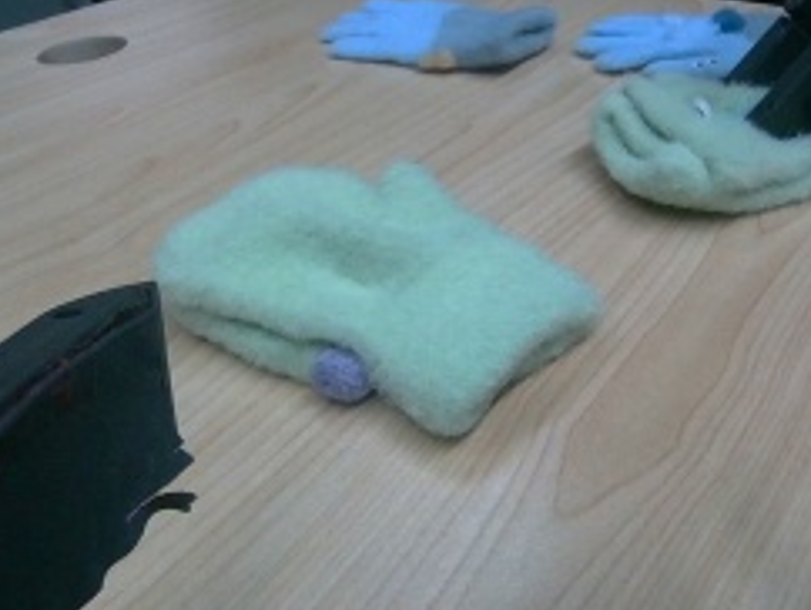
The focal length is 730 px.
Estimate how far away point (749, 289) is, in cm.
21.0
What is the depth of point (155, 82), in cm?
37.2
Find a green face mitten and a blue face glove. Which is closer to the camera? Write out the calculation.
Green face mitten: pixel (333, 273), depth ≈ 19.5 cm
Blue face glove: pixel (420, 31), depth ≈ 38.0 cm
Comparison: 19.5 < 38.0
Answer: green face mitten
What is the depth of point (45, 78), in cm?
38.7
